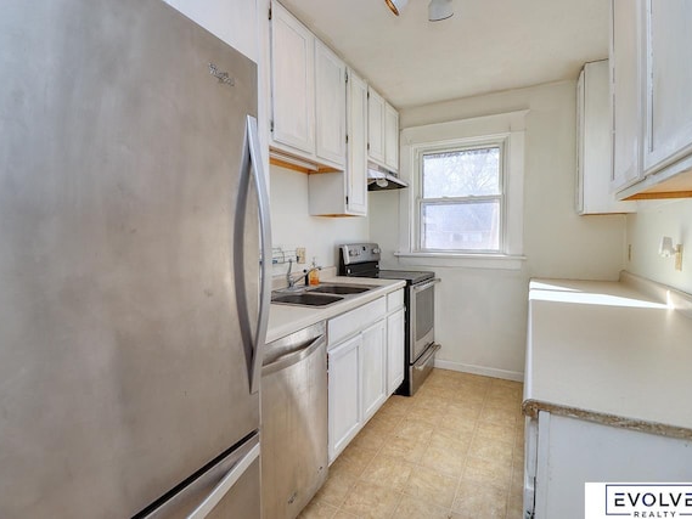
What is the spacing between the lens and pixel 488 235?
3.29m

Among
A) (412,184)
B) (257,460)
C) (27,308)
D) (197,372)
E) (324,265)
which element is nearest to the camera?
(27,308)

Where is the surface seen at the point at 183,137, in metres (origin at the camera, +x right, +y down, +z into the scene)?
(-0.37, -0.27, 0.80)

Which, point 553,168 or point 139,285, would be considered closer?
point 139,285

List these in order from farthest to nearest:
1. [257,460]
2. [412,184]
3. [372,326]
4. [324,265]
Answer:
[412,184]
[324,265]
[372,326]
[257,460]

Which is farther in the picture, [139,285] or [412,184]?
[412,184]

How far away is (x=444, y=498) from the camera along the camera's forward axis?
177 centimetres

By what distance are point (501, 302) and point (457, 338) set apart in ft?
1.70

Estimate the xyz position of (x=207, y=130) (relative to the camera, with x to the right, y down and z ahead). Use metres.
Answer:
(-0.34, -0.31, 0.86)

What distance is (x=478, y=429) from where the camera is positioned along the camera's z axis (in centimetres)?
238

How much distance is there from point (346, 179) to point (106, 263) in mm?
2037

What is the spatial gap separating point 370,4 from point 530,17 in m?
0.93

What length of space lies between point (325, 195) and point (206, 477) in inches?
79.6

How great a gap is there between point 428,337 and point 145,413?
282cm

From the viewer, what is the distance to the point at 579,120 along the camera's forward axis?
2.74 meters

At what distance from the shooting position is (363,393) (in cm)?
214

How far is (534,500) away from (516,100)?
3.09m

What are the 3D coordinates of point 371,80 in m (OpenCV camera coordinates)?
(0.20, -1.41, 2.84)

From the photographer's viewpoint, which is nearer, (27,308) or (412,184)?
(27,308)

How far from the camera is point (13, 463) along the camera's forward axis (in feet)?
1.75

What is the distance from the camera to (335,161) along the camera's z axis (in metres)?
2.38

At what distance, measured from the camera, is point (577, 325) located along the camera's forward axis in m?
1.46

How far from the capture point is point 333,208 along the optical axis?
260 cm
